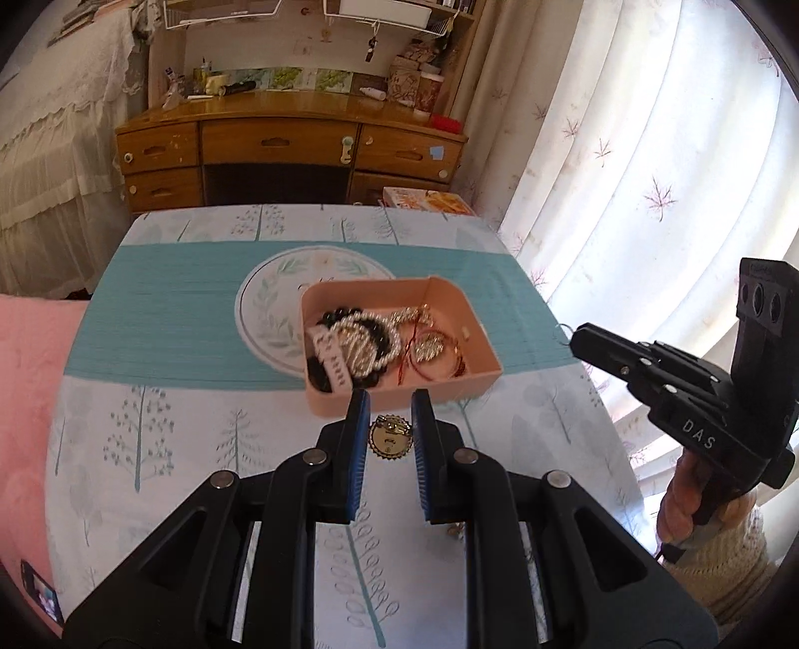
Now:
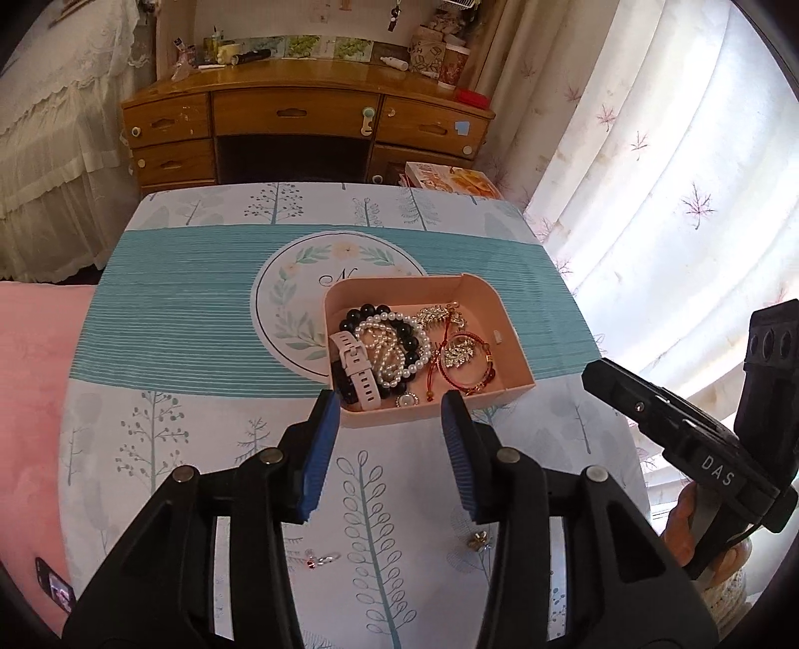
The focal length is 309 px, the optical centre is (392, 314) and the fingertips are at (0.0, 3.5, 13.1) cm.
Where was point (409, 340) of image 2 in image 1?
[380, 337]
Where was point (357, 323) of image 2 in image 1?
[332, 323]
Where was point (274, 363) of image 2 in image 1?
[255, 360]
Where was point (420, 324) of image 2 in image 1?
[390, 322]
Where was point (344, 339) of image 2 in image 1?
[320, 338]
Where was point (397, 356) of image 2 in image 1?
[369, 351]
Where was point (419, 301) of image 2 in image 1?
[391, 305]
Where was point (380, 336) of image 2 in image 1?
[354, 334]
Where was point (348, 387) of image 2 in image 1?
[324, 380]
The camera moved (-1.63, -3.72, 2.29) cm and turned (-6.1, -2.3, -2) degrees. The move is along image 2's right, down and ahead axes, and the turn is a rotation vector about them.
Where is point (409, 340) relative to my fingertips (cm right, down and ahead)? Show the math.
In image 1: (380, 337)
Lens distortion: small
Corrected for the turn = (380, 337) rotated by (6.1, 2.3, 2) degrees = (392, 304)
Disparity in y = 304 - 340 = -36 px
Pixels from centre = 304 - 314 = -10 px
Depth = (focal length * move down - pixels from centre * move ahead) / disparity = (309 * (-3.72) - (-10) * 2.29) / (-36) = (-1149.48 - (-22.9)) / (-36) = -1126.58 / (-36) = 31.3 cm
Right of the camera = (x - centre x) * depth / focal length = (409 - 392) * 31.3 / 309 = 1.7 cm
Down from the camera = (y - centre y) * depth / focal length = (340 - 314) * 31.3 / 309 = 2.6 cm
Offset = (right, down, depth) - fingertips = (1.7, 2.6, 31.3) - (0.0, 3.5, 13.1) = (1.7, -0.9, 18.2) cm
Between the fingers? no
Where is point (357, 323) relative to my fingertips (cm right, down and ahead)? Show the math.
In image 1: (332, 323)
Lens distortion: small
Corrected for the turn = (332, 323) rotated by (6.1, 2.3, 2) degrees = (345, 288)
Disparity in y = 288 - 323 = -35 px
Pixels from centre = 288 - 314 = -26 px
Depth = (focal length * move down - pixels from centre * move ahead) / disparity = (309 * (-3.72) - (-26) * 2.29) / (-35) = (-1149.48 - (-59.54)) / (-35) = -1089.94 / (-35) = 31.1 cm
Right of the camera = (x - centre x) * depth / focal length = (357 - 392) * 31.1 / 309 = -3.5 cm
Down from the camera = (y - centre y) * depth / focal length = (323 - 314) * 31.1 / 309 = 0.9 cm
Offset = (right, down, depth) - fingertips = (-3.5, 0.9, 31.1) - (0.0, 3.5, 13.1) = (-3.5, -2.6, 18.0) cm
Between the fingers? no
